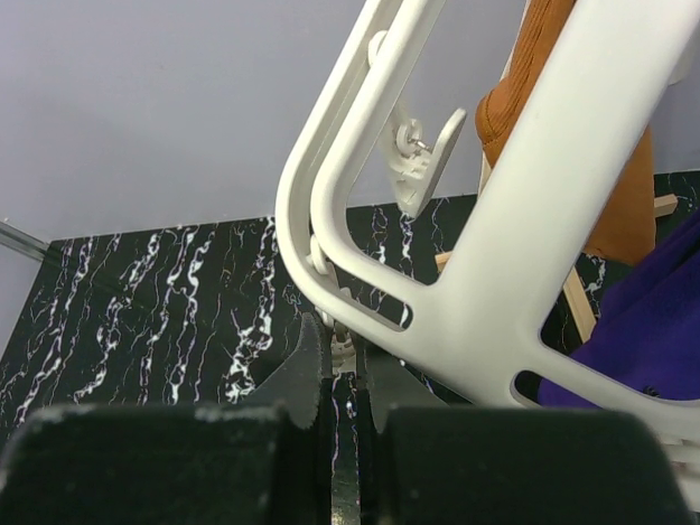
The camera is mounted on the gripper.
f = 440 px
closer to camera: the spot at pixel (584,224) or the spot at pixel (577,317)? the spot at pixel (584,224)
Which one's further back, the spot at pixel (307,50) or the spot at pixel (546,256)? the spot at pixel (307,50)
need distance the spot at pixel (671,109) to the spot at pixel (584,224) approximately 0.447 metres
